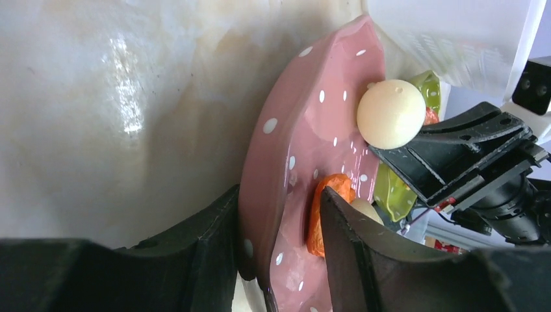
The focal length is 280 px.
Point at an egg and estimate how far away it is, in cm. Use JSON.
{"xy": [391, 107], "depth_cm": 18.8}
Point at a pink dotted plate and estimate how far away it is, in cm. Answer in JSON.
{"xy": [308, 145], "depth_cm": 14.2}
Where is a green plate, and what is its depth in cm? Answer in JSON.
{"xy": [395, 196], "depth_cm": 35.2}
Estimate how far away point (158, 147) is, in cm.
11.0
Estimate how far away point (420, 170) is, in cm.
26.2
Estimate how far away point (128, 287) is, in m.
0.046
